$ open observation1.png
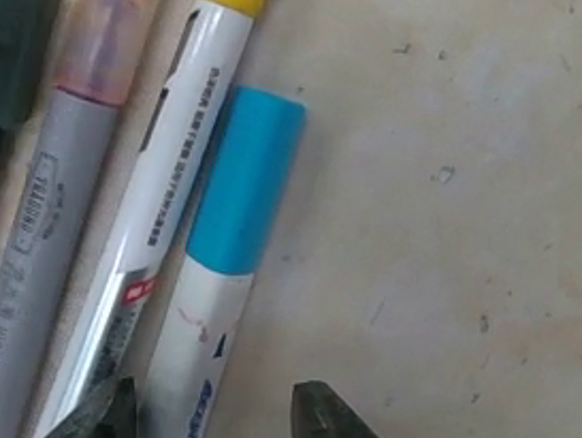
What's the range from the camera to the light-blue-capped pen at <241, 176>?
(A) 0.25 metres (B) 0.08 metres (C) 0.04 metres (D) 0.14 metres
(D) 0.14 metres
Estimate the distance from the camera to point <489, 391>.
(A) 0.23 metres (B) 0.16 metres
(B) 0.16 metres
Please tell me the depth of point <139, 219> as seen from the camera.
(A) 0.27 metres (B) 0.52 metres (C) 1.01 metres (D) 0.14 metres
(D) 0.14 metres
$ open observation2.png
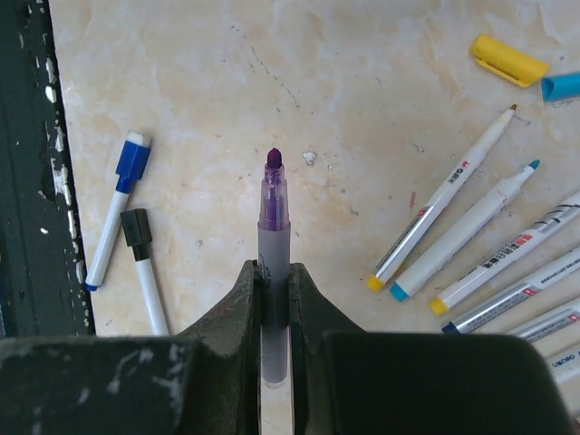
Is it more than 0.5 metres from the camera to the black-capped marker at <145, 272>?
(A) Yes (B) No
(B) No
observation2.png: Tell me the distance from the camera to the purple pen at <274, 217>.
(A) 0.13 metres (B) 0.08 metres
(A) 0.13 metres
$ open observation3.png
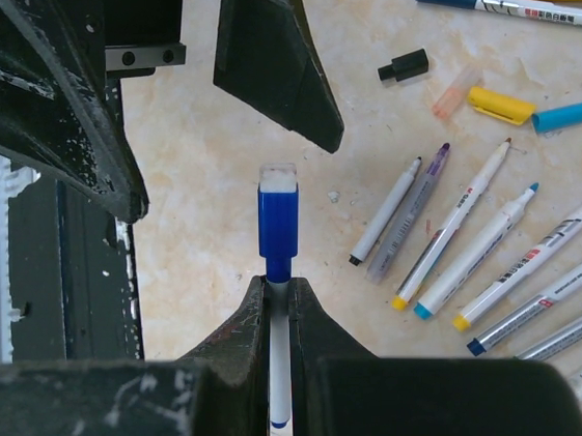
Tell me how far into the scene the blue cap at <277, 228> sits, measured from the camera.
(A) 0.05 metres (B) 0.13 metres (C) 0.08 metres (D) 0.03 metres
(B) 0.13 metres
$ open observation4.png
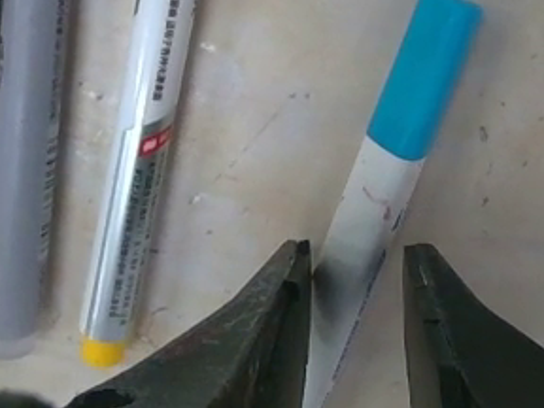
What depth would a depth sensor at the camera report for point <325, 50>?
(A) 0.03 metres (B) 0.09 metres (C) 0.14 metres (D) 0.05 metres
(C) 0.14 metres
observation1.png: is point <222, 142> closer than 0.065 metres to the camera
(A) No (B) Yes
(A) No
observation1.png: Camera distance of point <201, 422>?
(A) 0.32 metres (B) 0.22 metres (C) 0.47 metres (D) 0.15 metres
(D) 0.15 metres
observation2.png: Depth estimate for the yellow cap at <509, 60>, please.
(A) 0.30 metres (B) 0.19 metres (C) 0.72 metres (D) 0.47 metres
(B) 0.19 metres
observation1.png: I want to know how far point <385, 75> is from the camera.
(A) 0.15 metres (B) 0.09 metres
(A) 0.15 metres
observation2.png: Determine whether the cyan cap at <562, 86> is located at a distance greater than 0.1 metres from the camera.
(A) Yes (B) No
(A) Yes
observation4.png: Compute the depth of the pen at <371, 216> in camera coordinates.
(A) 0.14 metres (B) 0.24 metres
(A) 0.14 metres
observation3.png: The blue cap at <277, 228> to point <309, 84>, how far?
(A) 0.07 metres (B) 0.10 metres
(A) 0.07 metres
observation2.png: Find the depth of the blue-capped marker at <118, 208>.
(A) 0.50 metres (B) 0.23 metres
(B) 0.23 metres
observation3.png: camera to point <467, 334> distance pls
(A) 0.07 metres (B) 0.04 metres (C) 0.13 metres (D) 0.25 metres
(D) 0.25 metres
